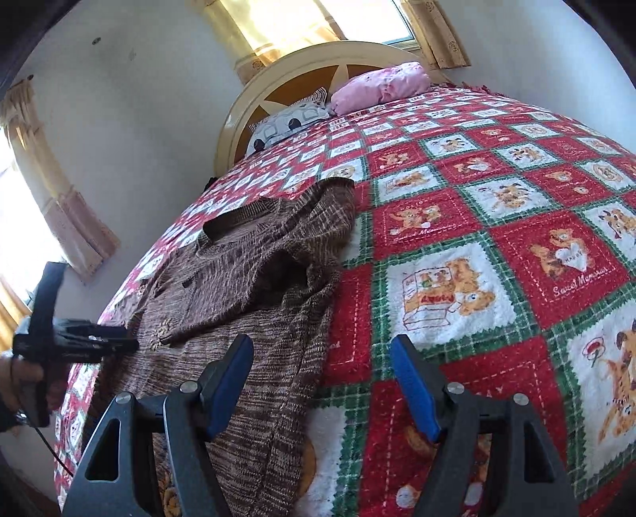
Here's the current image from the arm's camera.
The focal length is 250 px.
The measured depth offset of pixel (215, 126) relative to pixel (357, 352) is 1427 millimetres.
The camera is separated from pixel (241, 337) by 105 millimetres.
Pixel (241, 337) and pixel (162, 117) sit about 2358 millimetres from each other.
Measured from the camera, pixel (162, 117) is 1461 millimetres away.
